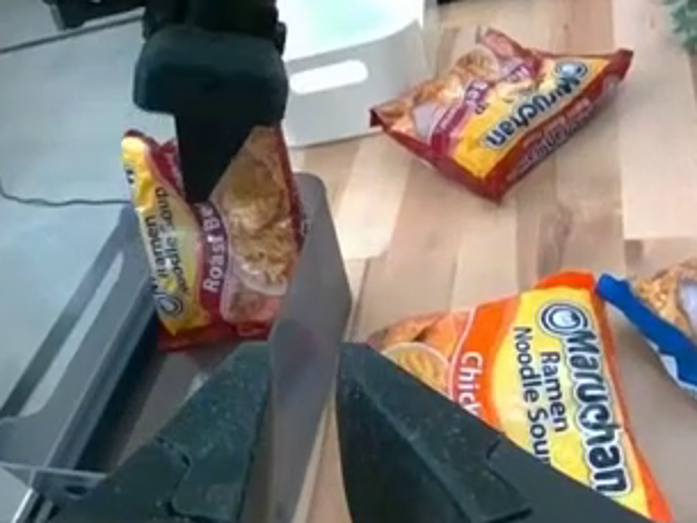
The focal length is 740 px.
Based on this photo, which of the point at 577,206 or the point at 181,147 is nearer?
the point at 181,147

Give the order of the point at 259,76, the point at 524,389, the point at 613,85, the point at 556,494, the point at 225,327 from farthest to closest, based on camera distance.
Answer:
the point at 613,85 > the point at 225,327 > the point at 524,389 > the point at 259,76 > the point at 556,494

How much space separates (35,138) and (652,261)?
2.785 m

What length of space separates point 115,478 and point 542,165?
452mm

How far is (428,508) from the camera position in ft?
0.231

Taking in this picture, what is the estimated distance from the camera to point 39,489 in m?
0.325

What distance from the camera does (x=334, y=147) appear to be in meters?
0.570

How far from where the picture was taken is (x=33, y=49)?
11.389ft

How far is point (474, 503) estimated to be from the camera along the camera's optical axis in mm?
64

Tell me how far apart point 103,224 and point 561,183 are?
193.0 centimetres

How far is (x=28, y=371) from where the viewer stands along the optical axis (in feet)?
5.894

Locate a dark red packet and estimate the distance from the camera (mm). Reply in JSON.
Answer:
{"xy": [220, 238], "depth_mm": 411}

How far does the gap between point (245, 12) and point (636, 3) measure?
375mm

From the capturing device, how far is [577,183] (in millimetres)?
467

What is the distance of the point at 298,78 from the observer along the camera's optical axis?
1.754 feet

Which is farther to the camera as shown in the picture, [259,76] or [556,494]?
[259,76]

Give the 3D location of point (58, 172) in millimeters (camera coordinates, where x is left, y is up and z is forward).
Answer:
(1038, 318, 2518)

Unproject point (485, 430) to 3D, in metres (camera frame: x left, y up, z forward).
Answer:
(-0.014, -0.017, 0.079)
